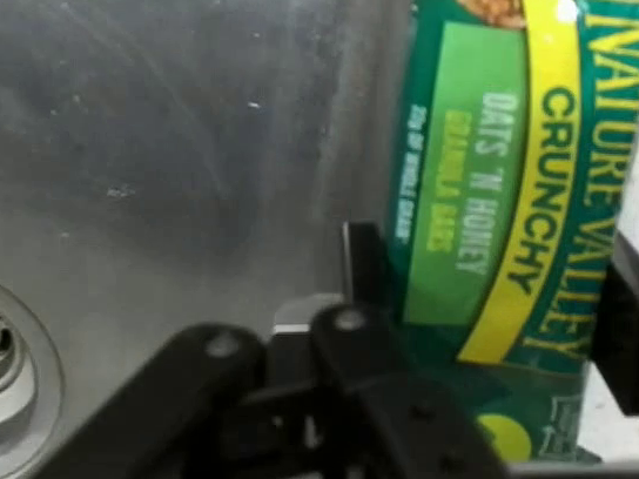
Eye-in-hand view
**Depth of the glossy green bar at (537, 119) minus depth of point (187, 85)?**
-21.0 centimeters

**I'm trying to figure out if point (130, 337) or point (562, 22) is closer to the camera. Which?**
point (562, 22)

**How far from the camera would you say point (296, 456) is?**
12.4 centimeters

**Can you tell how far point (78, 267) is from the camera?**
37.3 centimeters

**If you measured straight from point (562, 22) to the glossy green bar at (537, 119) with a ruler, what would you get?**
1.5 centimeters

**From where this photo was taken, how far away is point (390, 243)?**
14.8 centimeters

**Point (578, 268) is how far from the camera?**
14.2 centimeters

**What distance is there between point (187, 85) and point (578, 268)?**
23.3 centimeters

